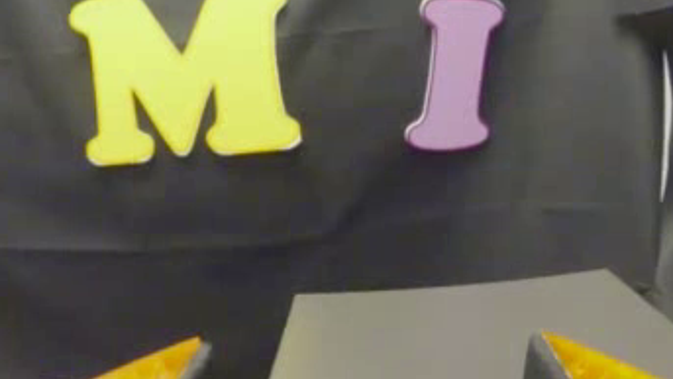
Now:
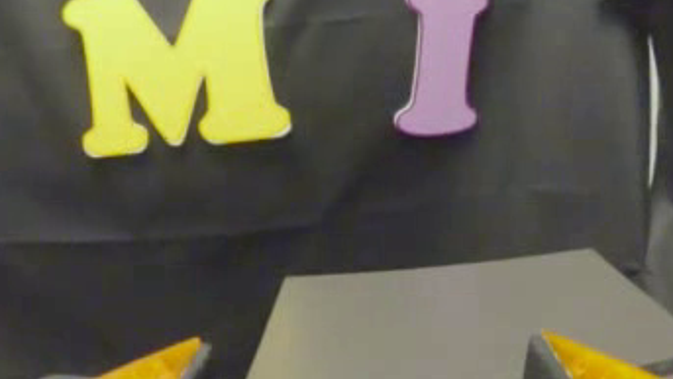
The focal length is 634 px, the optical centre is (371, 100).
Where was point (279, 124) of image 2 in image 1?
[288, 136]
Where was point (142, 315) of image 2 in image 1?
[146, 326]
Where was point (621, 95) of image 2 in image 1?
[635, 112]
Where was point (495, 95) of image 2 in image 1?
[508, 110]
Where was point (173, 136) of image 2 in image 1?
[180, 145]
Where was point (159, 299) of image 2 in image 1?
[164, 311]
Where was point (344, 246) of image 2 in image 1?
[353, 261]
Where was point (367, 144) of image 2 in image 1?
[378, 157]
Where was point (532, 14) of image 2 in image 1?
[547, 29]
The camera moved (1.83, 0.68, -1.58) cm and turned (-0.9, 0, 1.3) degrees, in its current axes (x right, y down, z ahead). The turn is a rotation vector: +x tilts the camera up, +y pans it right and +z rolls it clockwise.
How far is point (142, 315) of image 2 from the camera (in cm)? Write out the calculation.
Match in image 1: (146, 326)
Lens distortion: too large to triangulate
Depth by eye ≈ 101.2 cm
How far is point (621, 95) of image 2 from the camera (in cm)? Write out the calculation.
Match in image 1: (635, 112)
Lens distortion: too large to triangulate
Depth by eye ≈ 98.6 cm
